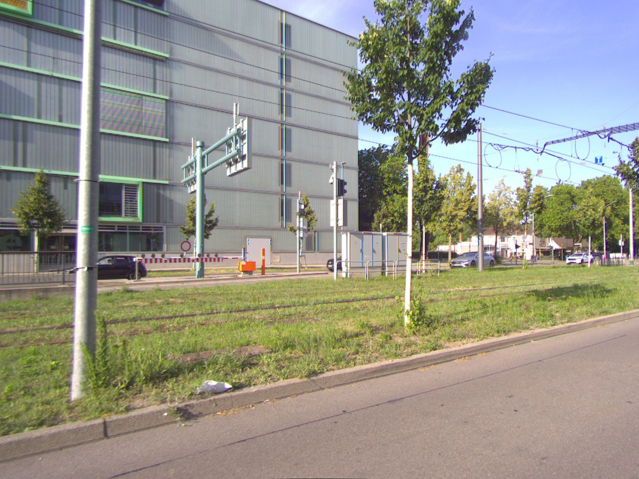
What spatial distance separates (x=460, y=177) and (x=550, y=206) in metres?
43.3

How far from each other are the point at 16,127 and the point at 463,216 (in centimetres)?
4386

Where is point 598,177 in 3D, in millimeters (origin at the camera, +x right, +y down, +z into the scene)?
(53904, -11619, 75532)

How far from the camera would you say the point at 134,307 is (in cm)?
887

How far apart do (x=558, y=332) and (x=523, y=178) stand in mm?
24218

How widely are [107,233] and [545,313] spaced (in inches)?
1291

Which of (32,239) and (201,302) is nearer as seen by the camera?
(201,302)

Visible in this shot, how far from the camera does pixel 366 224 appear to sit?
164 ft

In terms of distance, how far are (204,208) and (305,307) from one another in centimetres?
2968

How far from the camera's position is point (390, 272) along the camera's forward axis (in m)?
20.6

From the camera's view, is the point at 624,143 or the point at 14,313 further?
the point at 624,143

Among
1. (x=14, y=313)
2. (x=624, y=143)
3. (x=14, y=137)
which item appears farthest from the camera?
(x=14, y=137)

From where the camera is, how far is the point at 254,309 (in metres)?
9.19

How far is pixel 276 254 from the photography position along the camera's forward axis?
40.8 meters

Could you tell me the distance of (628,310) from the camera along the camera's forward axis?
8681 millimetres

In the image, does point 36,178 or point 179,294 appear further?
point 36,178

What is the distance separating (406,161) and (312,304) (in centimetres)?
463

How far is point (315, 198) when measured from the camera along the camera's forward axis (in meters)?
43.9

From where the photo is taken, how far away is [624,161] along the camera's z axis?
13.7 meters

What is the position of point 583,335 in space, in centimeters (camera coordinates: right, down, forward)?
(444, 156, 656)

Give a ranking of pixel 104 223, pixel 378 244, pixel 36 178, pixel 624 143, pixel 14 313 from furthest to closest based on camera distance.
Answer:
pixel 104 223, pixel 36 178, pixel 378 244, pixel 624 143, pixel 14 313

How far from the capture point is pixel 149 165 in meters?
34.3

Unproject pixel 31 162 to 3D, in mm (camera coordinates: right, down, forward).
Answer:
(-21522, -5500, 29561)
